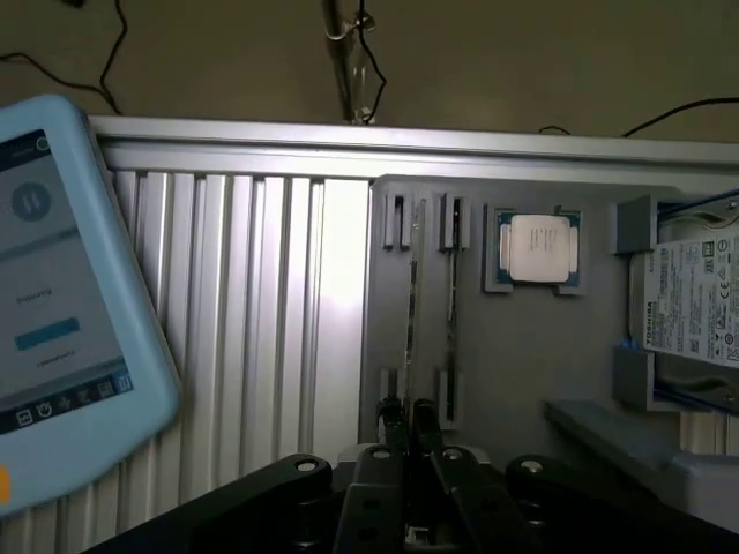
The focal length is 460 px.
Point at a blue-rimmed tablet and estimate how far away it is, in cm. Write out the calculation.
Location: (59, 313)
Opposite edges: (90, 129), (90, 483)
Apparent size = 483 − 129 = 354 px
Actual size ≈ 20.9 cm
Distance = focal length × actual size / apparent size = 460 × 20.9 / 354 = 27.2 cm
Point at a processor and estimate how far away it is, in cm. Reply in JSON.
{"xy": [538, 247], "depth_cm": 28.1}
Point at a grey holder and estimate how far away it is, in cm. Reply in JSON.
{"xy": [544, 346], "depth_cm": 29.3}
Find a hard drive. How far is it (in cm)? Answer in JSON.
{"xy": [699, 300], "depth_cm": 22.4}
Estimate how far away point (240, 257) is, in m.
0.30
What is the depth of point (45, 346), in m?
0.27
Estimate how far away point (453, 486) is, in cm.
9.3
